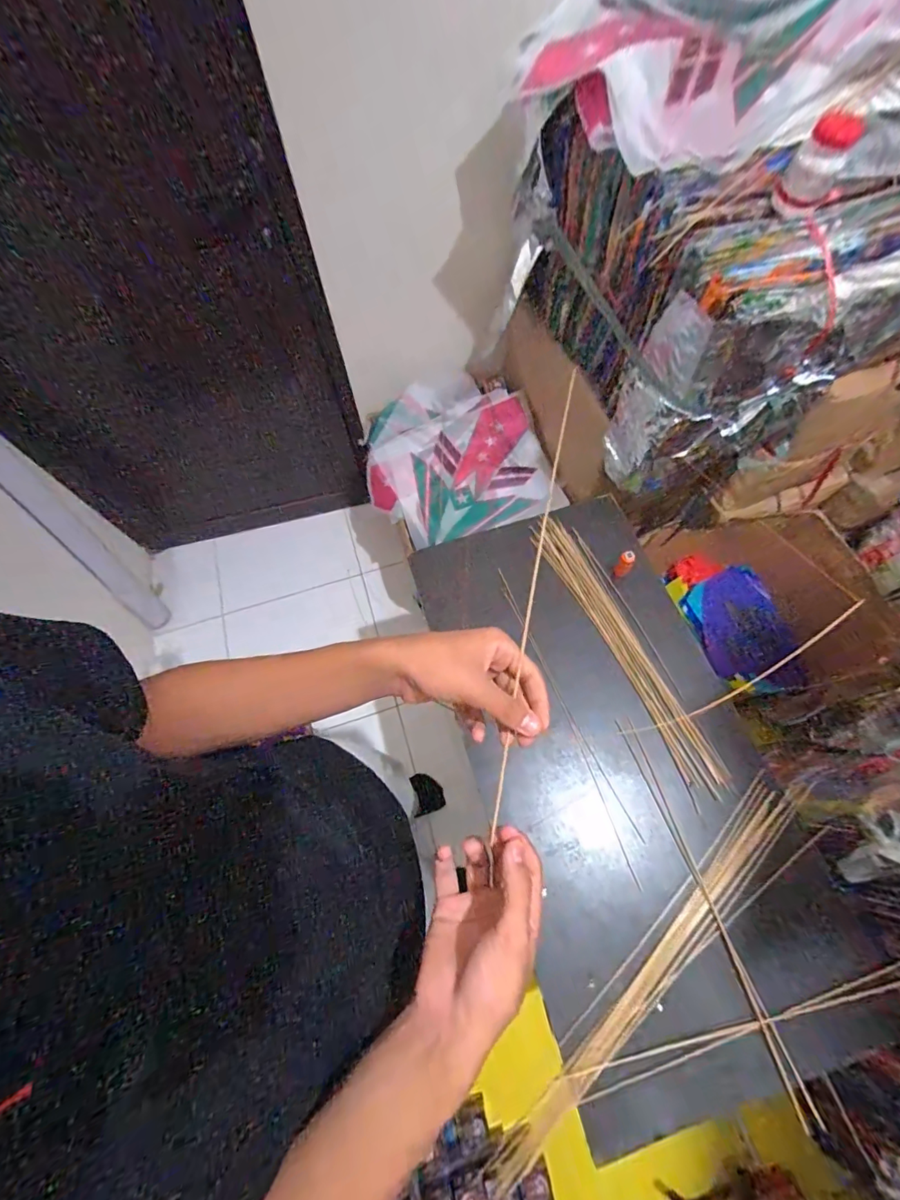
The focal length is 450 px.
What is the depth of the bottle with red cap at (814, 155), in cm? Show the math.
Edges: (853, 111), (787, 215)
Actual span ≈ 15.4 cm
Apparent span = √((853 − 787)² + (215 − 111)²) = 123 px
Depth = focal length × actual span / apparent span = 450 × 15.4 / 123 = 56.3 cm
